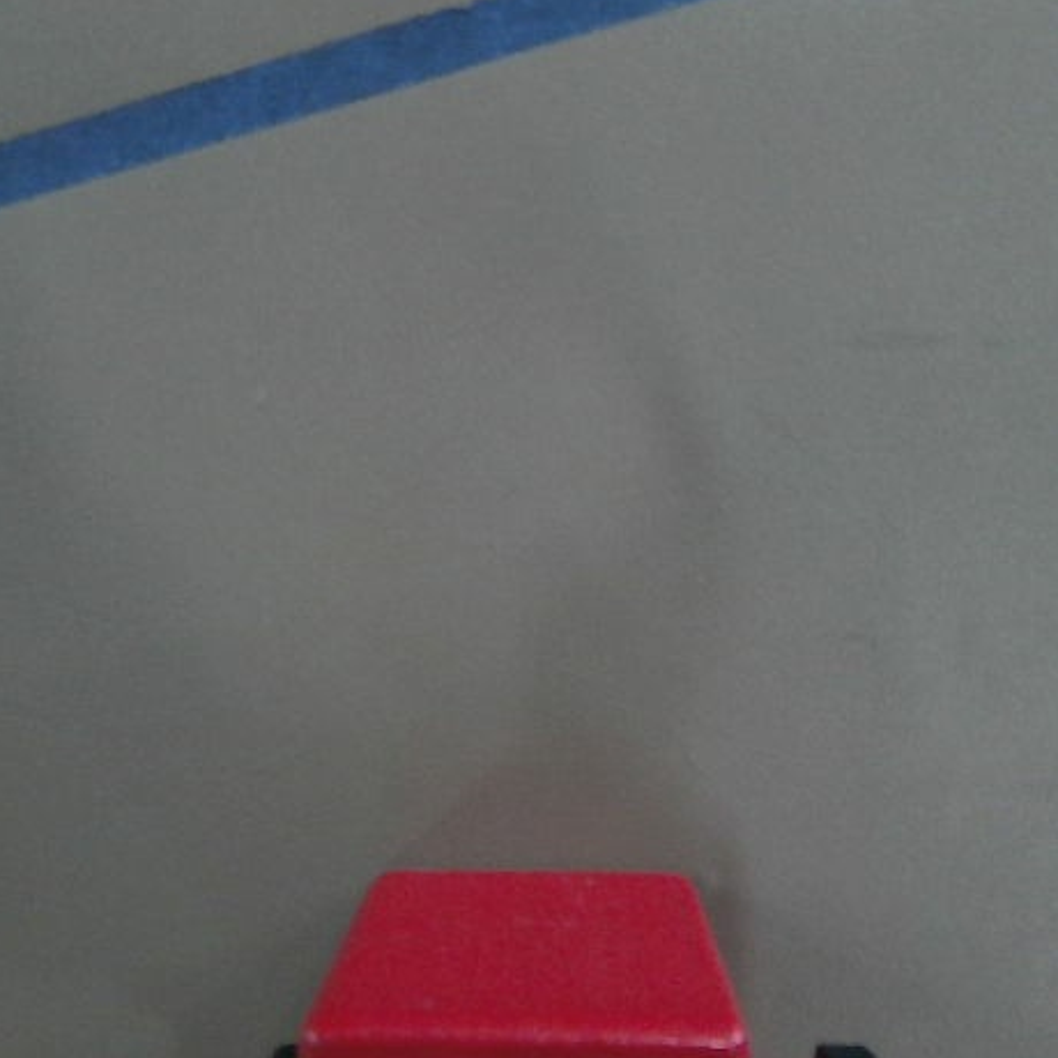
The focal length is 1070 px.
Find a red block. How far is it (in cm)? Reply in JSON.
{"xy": [463, 967], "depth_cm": 13.2}
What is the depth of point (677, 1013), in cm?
12.1
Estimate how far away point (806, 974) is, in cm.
16.7
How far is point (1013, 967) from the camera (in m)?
0.166
